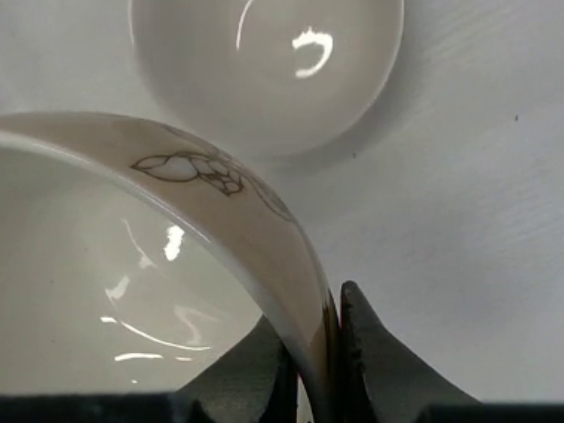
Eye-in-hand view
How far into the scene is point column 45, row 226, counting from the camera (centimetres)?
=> 15.6 centimetres
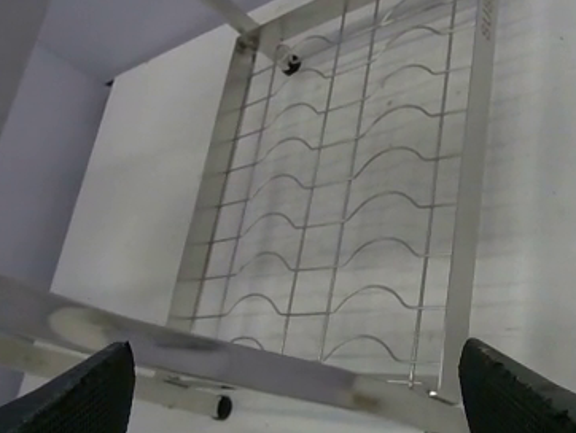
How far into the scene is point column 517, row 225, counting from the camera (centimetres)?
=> 44.8 centimetres
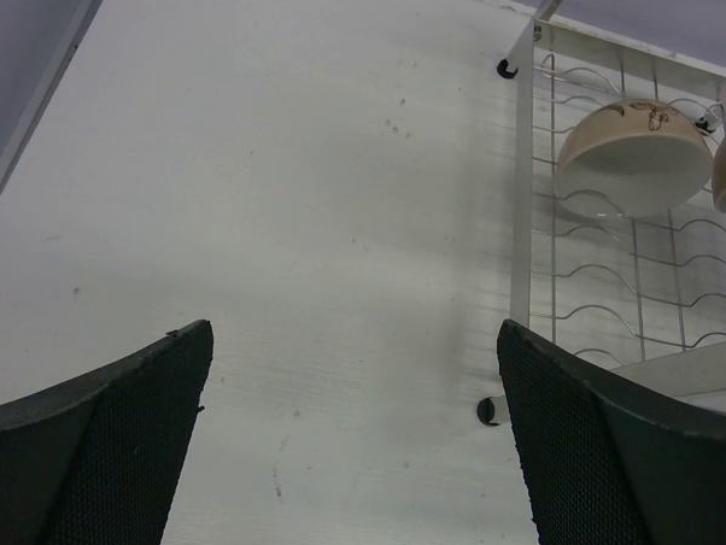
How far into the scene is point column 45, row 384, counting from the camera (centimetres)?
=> 33.6 centimetres
